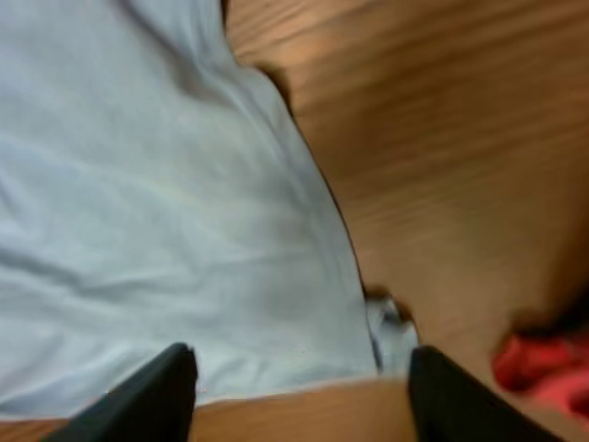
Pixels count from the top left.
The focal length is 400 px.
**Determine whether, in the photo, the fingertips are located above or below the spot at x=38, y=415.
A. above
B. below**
A

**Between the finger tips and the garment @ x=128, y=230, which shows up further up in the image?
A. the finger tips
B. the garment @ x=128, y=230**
B

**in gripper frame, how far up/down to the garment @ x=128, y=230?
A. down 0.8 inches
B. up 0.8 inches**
A

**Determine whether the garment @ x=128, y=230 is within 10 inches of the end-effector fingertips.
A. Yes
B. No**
A

